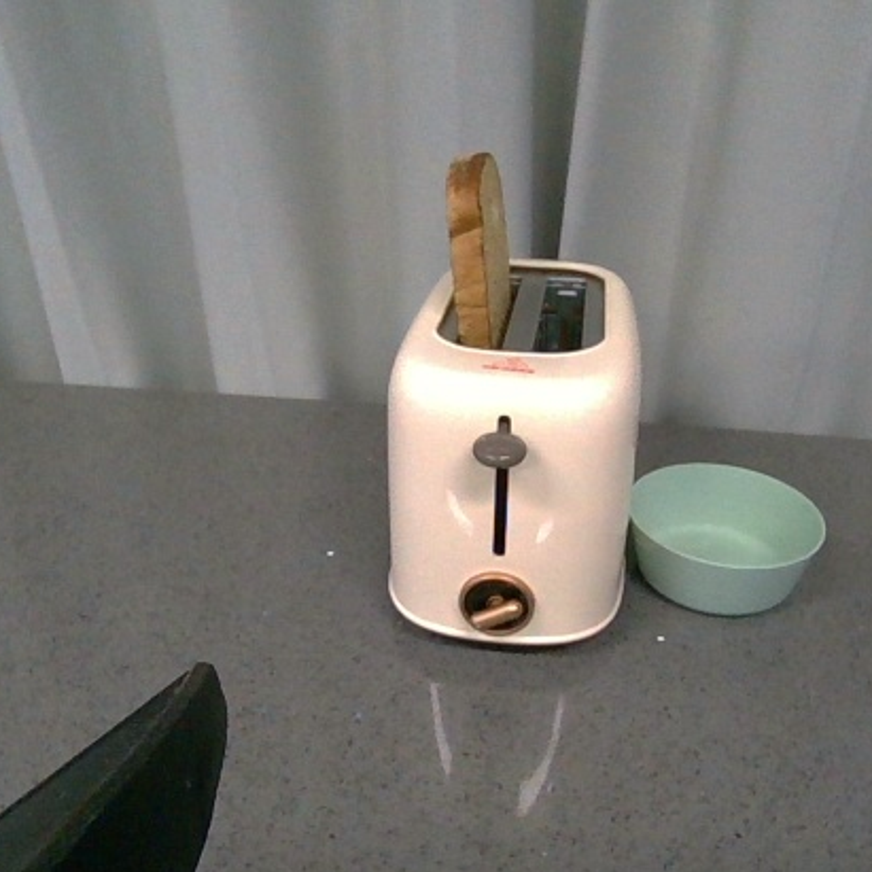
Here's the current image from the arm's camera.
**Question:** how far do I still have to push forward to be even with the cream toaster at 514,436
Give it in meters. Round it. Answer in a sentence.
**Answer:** Looking down the gripper's axis, the fingertips are behind the cream toaster at 514,436 by 0.27 m.

